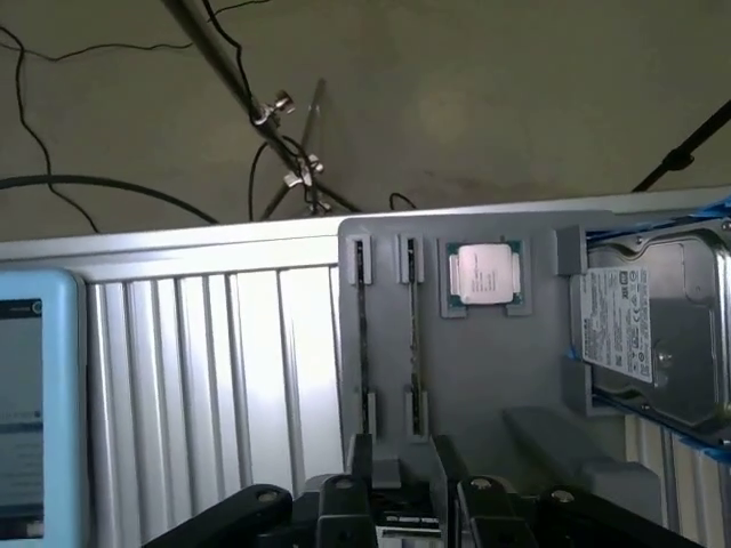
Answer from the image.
Question: What's the distance from my viewpoint to the ram @ x=412, y=344? Round it.
Answer: approximately 33 cm

Question: Out of the surface at x=475, y=429 and the surface at x=96, y=69, which is closer in?
Answer: the surface at x=475, y=429

Question: dist the grey tray @ x=504, y=378 to the ram @ x=412, y=344? Round it.
Answer: approximately 7 cm

Question: Ranking the surface at x=480, y=212 and the surface at x=509, y=70 by distance from the camera, which comes out farther?
Answer: the surface at x=509, y=70

Question: Quick one: depth of the surface at x=578, y=377? Round it.
Answer: approximately 30 cm

Question: For this image, determine the depth of the grey tray @ x=504, y=378. Round it.
Answer: approximately 33 cm

Question: hey which is further back, the surface at x=467, y=384 or the surface at x=666, y=57
Answer: the surface at x=666, y=57

